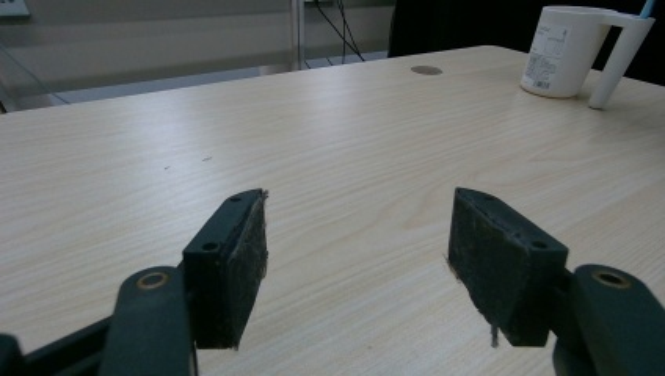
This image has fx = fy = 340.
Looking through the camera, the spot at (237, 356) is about 6.0 in away.
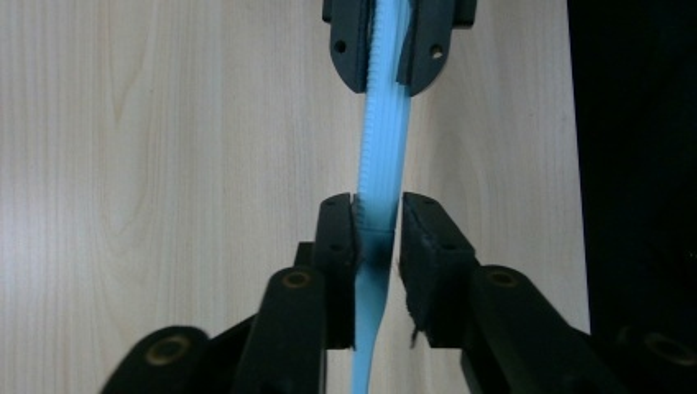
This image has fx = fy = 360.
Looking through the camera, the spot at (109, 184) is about 8.5 in away.
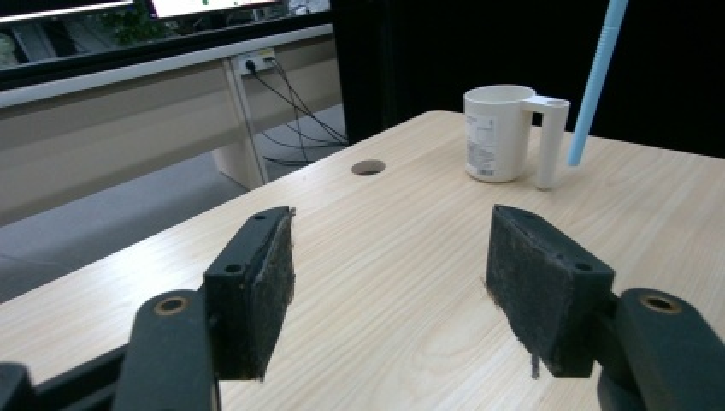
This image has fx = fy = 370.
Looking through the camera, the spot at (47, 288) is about 14.5 in away.
